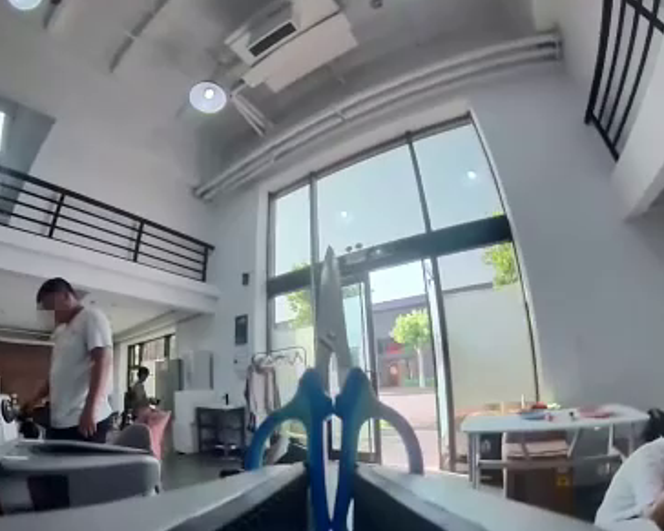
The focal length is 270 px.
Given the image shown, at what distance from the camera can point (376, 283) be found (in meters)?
3.607

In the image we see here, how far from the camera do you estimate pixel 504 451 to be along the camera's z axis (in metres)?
1.629

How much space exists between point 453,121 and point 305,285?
3.270 metres

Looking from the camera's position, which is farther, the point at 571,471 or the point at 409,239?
the point at 409,239

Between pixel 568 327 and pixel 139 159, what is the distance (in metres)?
6.537

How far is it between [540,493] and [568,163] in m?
3.315

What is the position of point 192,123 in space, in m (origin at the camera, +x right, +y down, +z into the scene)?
(-2.737, -2.944, 5.138)

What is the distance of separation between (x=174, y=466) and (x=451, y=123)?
614.9 cm

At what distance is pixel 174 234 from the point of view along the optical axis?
4538 mm

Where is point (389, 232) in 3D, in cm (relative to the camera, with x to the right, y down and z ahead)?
(76.9, -45.5, 373.0)

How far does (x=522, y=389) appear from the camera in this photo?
7.474 feet

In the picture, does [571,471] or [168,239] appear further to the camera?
[168,239]

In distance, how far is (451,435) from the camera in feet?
8.052

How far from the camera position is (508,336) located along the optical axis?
2.546 metres

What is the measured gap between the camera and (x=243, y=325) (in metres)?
4.126

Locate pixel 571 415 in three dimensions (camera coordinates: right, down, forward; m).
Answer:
(1.620, 0.903, 1.284)

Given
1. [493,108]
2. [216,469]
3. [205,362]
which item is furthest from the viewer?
[205,362]

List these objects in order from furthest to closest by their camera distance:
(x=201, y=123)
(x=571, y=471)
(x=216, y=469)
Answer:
(x=201, y=123) → (x=216, y=469) → (x=571, y=471)

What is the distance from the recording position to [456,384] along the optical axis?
264.8 cm

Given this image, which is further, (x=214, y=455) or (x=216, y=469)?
(x=214, y=455)

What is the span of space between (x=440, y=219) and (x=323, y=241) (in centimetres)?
172.4

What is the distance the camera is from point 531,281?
2418mm

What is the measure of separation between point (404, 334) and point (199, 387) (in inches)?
136.07
